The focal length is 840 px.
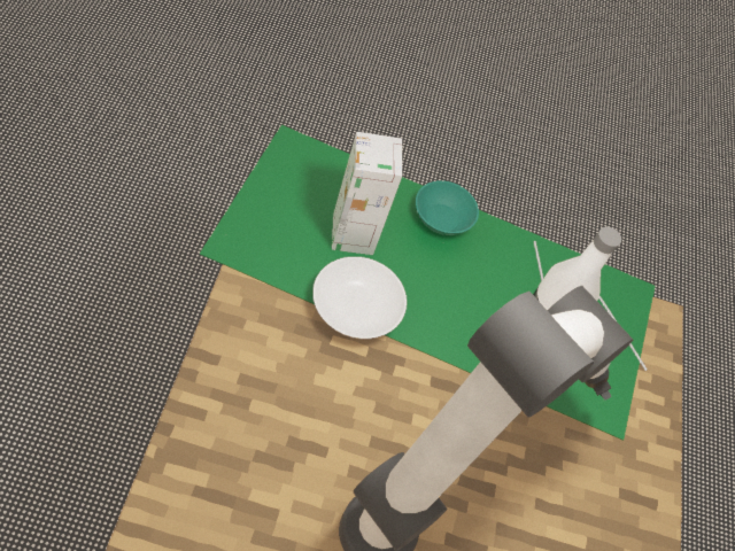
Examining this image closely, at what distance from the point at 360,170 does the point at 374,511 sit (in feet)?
1.522

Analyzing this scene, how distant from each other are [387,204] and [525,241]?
306mm

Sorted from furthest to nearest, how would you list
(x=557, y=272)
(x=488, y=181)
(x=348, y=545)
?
(x=488, y=181) > (x=557, y=272) > (x=348, y=545)

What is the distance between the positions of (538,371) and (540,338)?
0.096 ft

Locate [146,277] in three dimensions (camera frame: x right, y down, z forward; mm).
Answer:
(-597, 5, 2263)

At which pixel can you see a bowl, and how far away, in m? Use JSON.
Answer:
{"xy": [446, 208], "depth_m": 1.416}

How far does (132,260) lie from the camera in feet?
7.491

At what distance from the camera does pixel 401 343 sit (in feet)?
4.144

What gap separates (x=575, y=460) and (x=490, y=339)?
0.559m

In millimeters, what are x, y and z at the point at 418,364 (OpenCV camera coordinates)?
(76, 133, 1250)

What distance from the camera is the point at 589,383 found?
3.560 ft

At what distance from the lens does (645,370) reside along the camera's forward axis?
4.342 feet

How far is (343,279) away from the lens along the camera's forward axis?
4.231ft

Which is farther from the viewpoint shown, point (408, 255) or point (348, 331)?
point (408, 255)

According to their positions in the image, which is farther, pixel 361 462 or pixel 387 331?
pixel 387 331

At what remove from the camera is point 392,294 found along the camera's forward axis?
4.210ft

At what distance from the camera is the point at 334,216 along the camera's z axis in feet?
4.406

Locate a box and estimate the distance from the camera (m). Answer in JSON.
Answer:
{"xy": [366, 192], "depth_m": 1.206}

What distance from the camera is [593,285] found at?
1110mm
